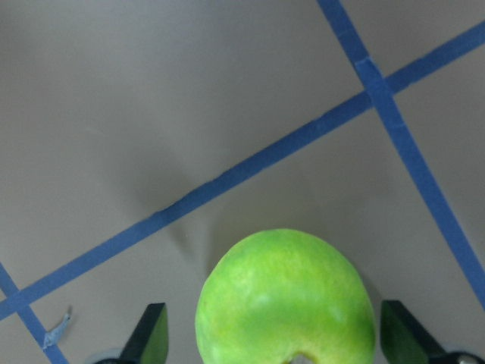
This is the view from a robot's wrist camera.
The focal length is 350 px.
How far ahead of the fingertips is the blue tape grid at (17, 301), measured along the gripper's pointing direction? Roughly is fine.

around 5 cm

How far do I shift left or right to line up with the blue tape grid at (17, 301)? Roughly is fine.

left: 15 cm

